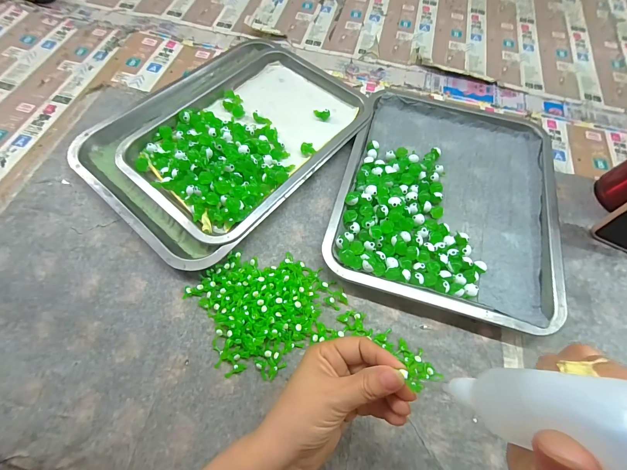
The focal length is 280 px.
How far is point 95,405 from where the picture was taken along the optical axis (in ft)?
0.855

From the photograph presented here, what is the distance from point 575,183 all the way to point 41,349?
0.672m

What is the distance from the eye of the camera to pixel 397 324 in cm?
30.3

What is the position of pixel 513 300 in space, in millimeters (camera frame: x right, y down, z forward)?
(223, 73, 315)

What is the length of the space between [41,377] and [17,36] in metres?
0.559

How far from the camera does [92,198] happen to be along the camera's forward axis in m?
0.352

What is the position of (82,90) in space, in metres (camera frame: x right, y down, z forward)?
(-0.351, -0.219, 0.429)

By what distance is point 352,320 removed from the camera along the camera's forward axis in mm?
302

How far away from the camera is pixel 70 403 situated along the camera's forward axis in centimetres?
26.1

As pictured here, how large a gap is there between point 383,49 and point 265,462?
593 millimetres

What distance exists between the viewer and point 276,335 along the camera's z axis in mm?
283

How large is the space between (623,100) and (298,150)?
0.550m

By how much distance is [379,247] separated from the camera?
329 millimetres

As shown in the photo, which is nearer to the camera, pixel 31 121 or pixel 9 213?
pixel 9 213

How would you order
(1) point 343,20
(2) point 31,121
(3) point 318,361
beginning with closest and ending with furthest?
(3) point 318,361 → (2) point 31,121 → (1) point 343,20

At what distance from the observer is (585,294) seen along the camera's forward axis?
32.5 cm

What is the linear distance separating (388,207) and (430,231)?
6.0cm

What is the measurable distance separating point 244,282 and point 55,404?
199 mm

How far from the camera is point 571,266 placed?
0.340 meters

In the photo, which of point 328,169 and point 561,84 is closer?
point 328,169

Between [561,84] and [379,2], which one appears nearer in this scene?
[561,84]

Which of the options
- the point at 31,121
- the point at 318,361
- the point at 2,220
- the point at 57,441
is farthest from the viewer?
the point at 31,121

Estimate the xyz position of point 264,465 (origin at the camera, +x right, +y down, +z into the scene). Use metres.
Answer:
(-0.032, 0.153, 0.188)
